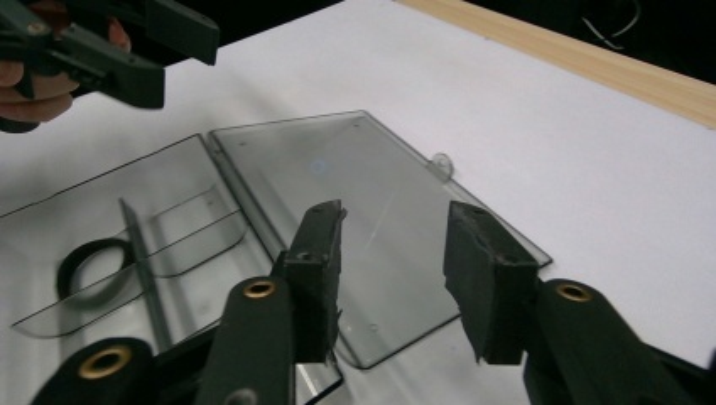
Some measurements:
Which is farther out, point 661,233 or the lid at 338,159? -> the lid at 338,159
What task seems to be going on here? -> Handling a see-through storage case
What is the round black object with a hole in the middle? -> It is a black ring that looks like a roll of tape.
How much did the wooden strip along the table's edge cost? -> I can't tell what the wooden strip cost from a photo.
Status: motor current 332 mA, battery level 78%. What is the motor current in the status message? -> The motor current is 332 mA.
